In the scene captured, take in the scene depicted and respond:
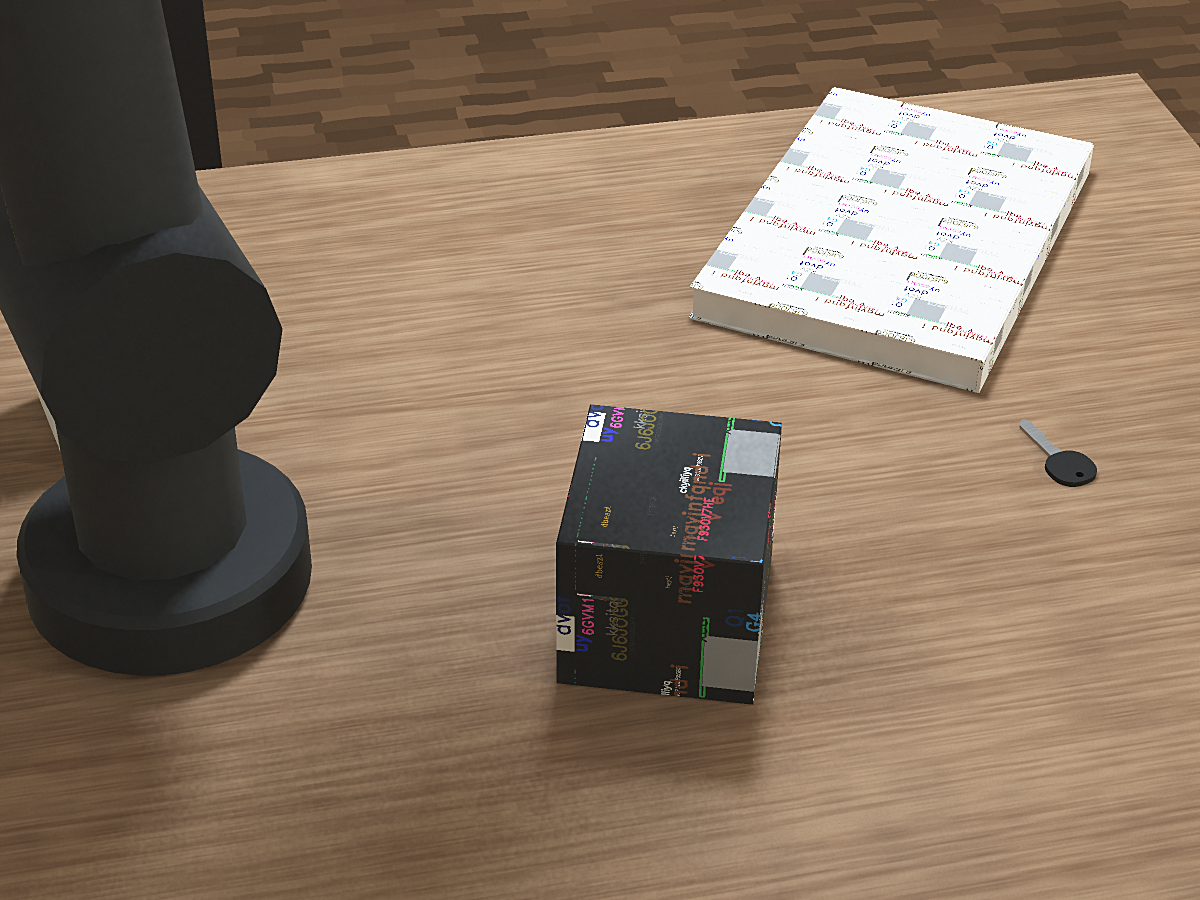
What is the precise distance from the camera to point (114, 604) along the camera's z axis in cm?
91.7

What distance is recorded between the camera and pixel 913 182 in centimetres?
121.5

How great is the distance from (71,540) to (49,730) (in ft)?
0.291

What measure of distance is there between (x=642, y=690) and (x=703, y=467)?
10.0cm

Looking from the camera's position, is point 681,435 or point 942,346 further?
point 942,346

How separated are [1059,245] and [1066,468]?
203 millimetres

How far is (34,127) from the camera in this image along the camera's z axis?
2.581ft

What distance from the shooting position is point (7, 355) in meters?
1.115

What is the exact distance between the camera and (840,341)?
3.660ft

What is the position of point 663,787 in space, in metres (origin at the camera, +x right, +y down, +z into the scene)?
(0.026, 0.139, 0.885)

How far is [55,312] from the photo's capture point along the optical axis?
32.10 inches

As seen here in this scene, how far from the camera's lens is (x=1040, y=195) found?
47.46 inches

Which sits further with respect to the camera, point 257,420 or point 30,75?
point 257,420

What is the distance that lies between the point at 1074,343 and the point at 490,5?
7.352 ft

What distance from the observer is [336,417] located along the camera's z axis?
107.6 cm

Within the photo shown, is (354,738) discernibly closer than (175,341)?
No

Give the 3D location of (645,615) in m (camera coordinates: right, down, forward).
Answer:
(0.019, 0.069, 0.898)
